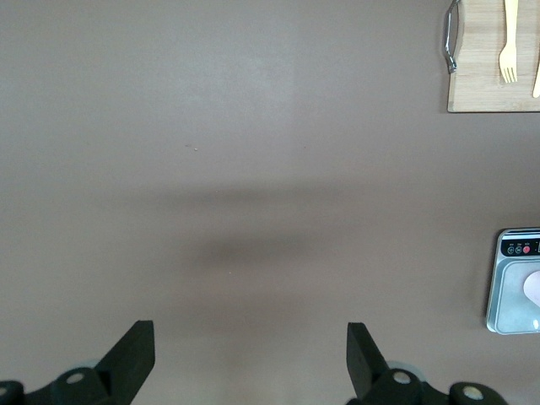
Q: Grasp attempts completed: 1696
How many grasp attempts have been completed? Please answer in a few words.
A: 1696 grasp attempts
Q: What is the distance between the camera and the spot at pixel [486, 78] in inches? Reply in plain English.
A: I'd say 20.3 inches.
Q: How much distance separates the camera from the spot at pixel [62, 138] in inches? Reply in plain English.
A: I'd estimate 19.6 inches.
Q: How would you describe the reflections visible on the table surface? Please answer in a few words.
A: Soft and blurry
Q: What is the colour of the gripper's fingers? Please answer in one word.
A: Black
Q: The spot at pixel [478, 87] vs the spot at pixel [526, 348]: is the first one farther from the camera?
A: No
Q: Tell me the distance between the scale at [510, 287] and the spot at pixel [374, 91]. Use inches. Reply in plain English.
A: approx 16.6 inches
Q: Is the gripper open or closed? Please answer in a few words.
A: It is open.
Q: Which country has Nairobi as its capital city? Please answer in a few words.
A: Kenya
